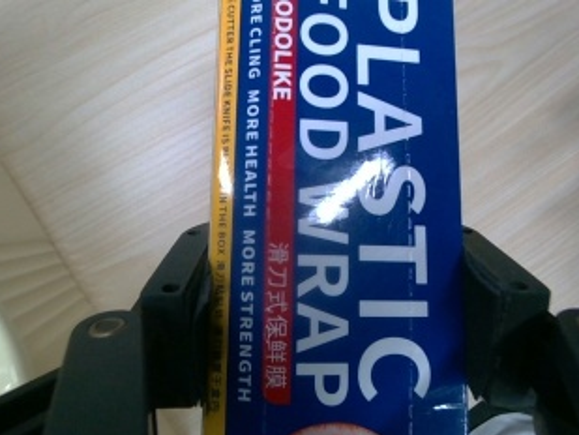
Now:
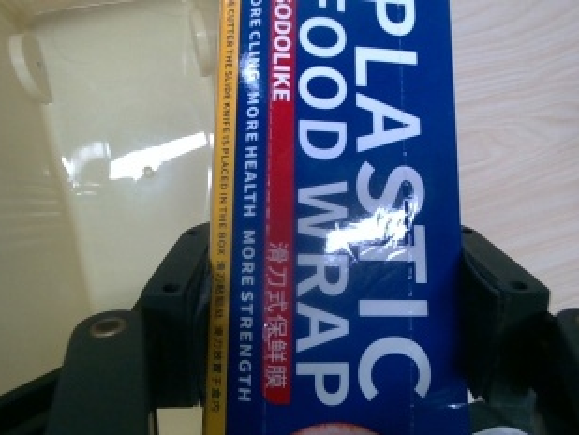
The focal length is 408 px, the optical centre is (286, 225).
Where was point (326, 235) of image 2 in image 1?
moved
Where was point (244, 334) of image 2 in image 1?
moved
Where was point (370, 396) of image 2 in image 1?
moved
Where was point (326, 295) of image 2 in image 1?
moved
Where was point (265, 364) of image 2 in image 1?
moved
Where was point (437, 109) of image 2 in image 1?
moved
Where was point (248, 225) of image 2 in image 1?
moved
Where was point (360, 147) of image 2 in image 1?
moved
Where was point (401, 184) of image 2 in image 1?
moved
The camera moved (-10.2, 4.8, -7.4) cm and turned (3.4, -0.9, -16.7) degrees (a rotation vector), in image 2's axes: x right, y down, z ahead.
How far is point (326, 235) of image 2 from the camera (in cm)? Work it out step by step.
Match in image 1: it moved, so can't triangulate
Depth: about 8.5 cm
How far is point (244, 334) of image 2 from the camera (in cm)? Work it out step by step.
Match in image 1: it moved, so can't triangulate
Depth: about 8.1 cm
